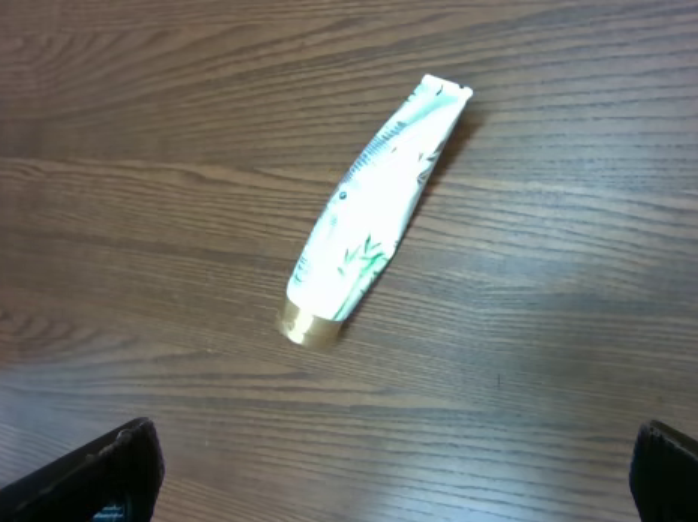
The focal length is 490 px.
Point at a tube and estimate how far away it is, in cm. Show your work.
Pixel: (362, 222)
Edge pixels: (302, 343), (435, 76)
Size in the image = √((435 − 302)² + (343 − 76)²) = 298 px
Real size ≈ 20.9 cm
Depth = focal length × real size / size in the image = 490 × 20.9 / 298 = 34.4 cm
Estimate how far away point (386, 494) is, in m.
0.378
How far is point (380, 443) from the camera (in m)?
0.379
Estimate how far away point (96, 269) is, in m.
0.469
